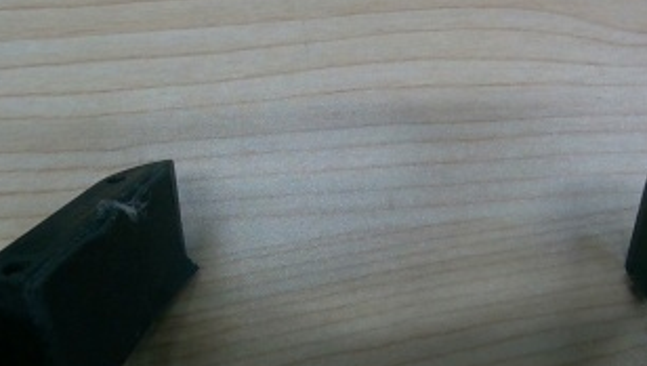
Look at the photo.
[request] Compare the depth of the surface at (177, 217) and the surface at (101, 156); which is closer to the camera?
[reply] surface at (177, 217)
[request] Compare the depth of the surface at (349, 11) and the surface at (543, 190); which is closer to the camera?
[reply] surface at (543, 190)
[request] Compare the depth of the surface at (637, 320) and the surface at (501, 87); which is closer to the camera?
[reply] surface at (637, 320)
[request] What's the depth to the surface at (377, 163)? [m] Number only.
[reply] 0.108
